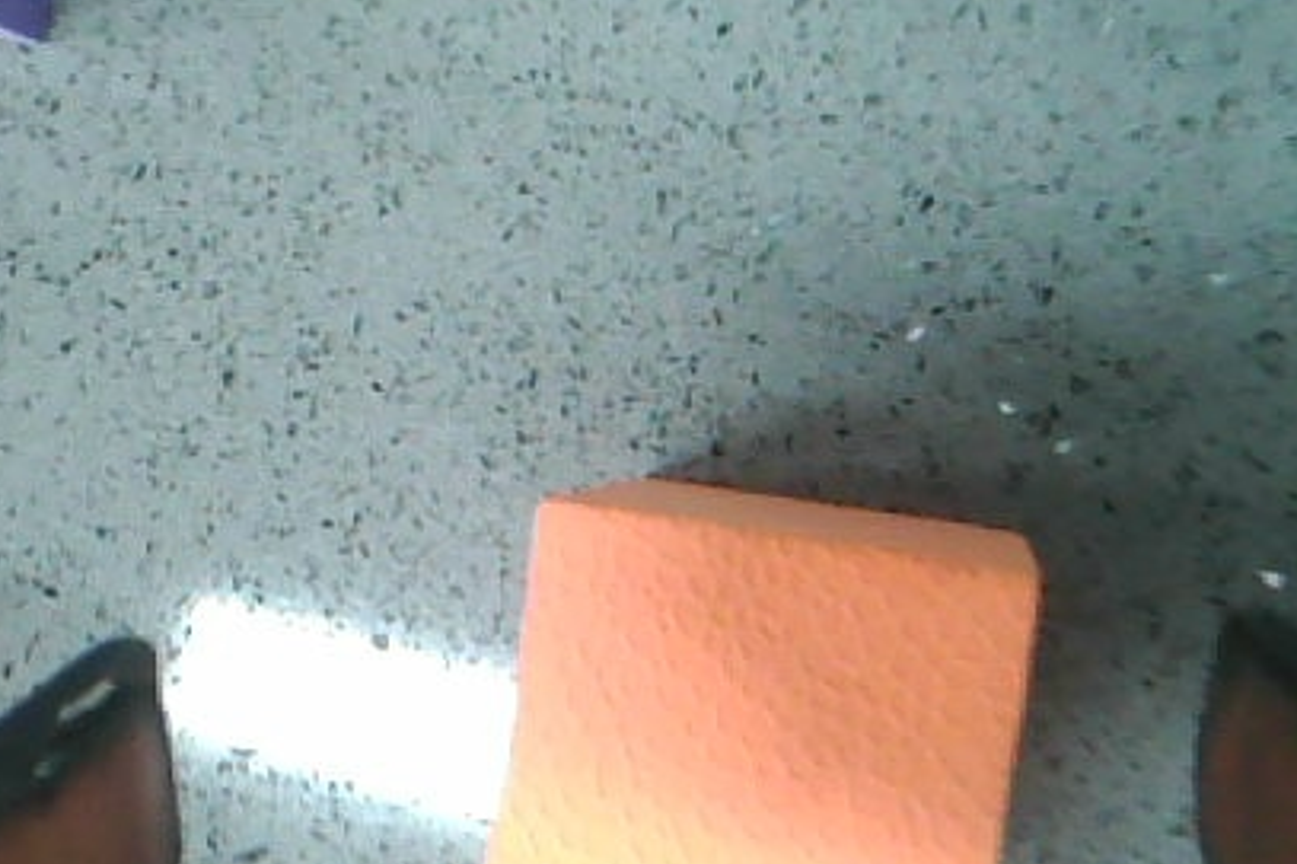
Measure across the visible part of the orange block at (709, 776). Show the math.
Real size ≈ 5.6 cm
Opposite edges: (514, 746), (1002, 823)
Apparent size = √((1002 − 514)² + (823 − 746)²) = 494 px
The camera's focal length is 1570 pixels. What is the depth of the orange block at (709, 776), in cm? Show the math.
Distance = focal length × real size ÷ apparent size = 1570 × 5.6 ÷ 494 = 17.8 cm
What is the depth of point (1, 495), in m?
0.265
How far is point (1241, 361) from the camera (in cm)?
23.1
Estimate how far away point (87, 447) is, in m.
0.263
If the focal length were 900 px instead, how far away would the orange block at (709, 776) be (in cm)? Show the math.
Distance = focal length × real size ÷ apparent size = 900 × 5.6 ÷ 494 = 10.2 cm
